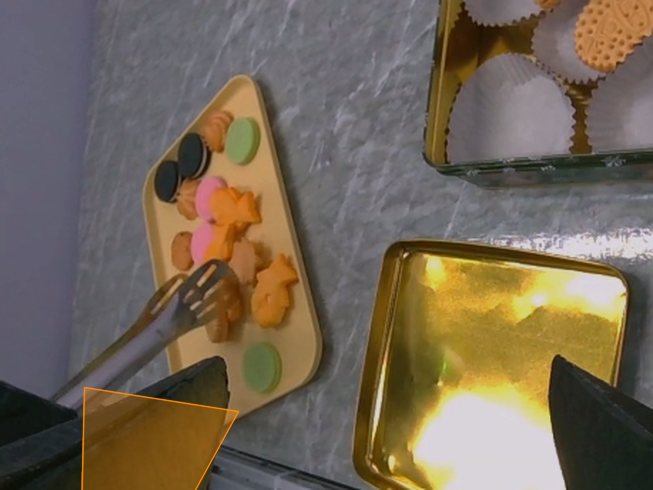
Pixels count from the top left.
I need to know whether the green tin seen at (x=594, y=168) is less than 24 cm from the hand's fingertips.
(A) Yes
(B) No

A

